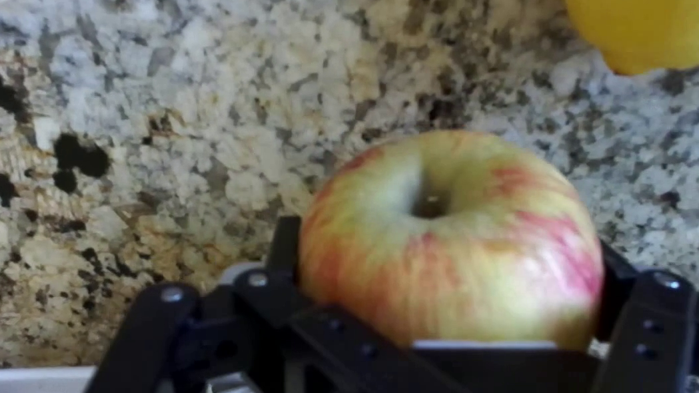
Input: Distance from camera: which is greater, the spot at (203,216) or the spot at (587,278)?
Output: The spot at (203,216)
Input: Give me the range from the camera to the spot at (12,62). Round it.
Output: 0.18 m
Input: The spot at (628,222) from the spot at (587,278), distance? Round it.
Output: 0.10 m
